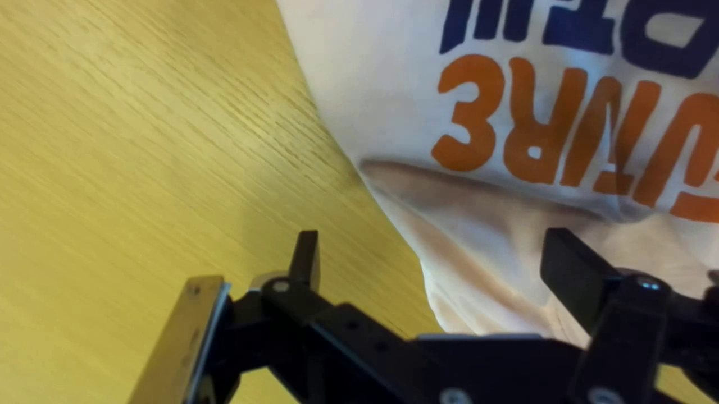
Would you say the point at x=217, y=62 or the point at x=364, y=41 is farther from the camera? point at x=217, y=62
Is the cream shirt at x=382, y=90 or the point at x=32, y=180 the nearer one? cream shirt at x=382, y=90
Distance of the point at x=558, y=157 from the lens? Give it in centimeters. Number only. 15.6
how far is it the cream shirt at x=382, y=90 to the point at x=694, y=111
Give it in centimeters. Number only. 10.9
